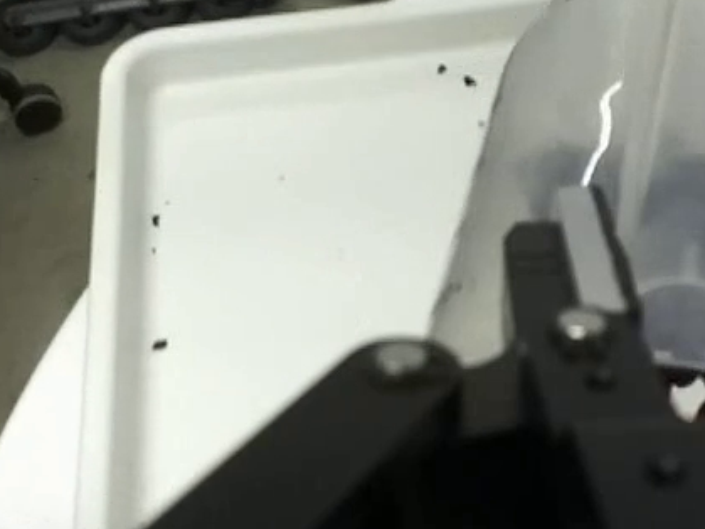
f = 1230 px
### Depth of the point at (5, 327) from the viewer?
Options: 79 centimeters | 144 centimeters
144 centimeters

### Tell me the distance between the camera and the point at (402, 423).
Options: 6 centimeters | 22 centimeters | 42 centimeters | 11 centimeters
11 centimeters

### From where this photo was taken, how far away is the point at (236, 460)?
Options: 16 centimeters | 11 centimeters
11 centimeters

